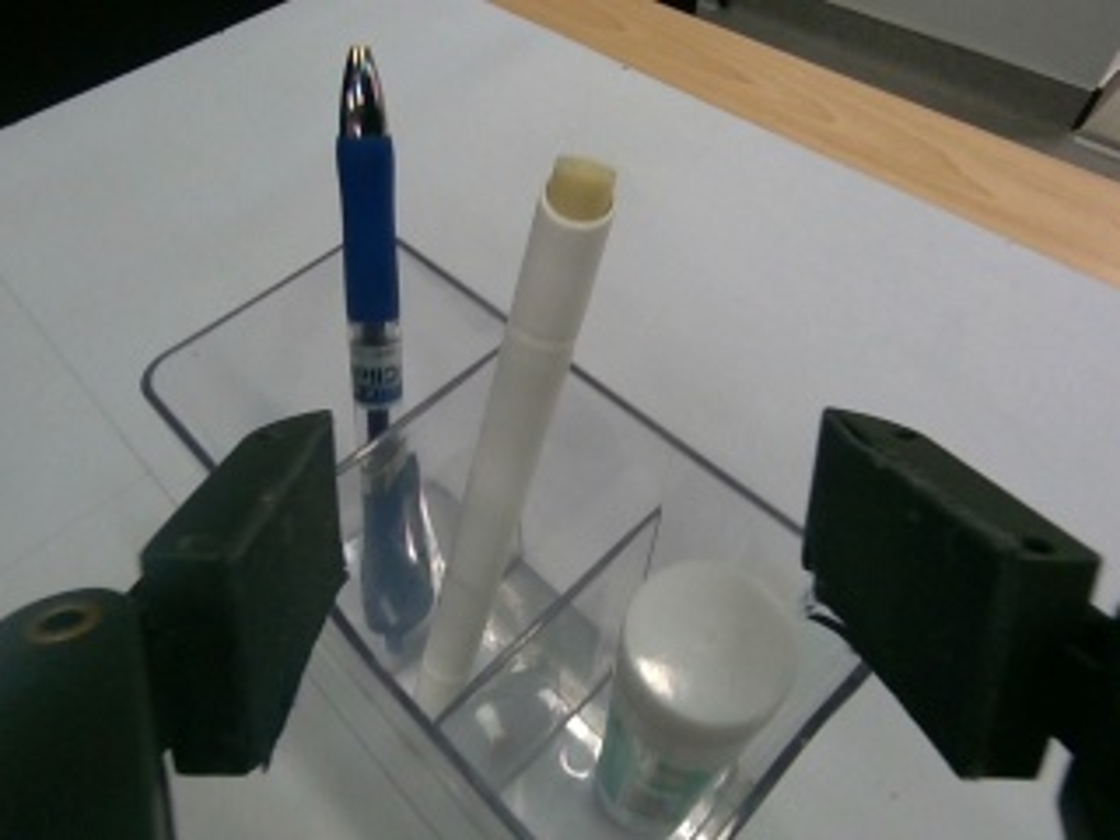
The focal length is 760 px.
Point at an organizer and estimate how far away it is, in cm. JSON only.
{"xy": [222, 351], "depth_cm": 15.4}
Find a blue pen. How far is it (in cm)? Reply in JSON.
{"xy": [369, 264], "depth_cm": 15.8}
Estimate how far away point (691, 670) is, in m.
0.109
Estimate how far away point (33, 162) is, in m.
0.366
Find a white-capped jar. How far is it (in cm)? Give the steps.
Location: (684, 684)
Edge pixels: (614, 683), (775, 715)
Apparent span = √((775 - 614)² + (715 - 683)²) = 164 px
Real span ≈ 2.3 cm
Distance = focal length × real span / apparent span = 760 × 2.3 / 164 = 10.7 cm
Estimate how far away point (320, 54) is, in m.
0.413
